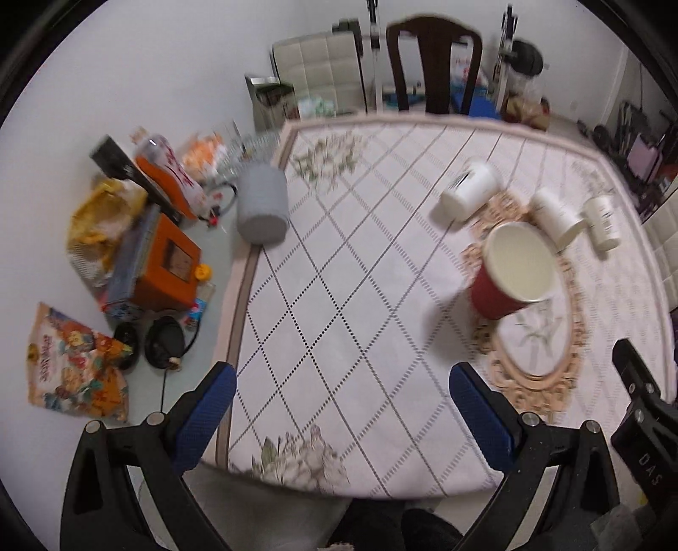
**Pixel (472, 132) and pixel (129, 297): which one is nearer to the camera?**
Pixel (129, 297).

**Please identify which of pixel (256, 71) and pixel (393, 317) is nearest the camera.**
Pixel (393, 317).

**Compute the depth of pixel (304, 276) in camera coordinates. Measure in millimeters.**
368 millimeters.

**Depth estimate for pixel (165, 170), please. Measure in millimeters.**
342 millimeters.

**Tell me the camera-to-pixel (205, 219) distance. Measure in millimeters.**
461 millimeters.

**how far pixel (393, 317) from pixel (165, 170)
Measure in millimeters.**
442 millimeters.

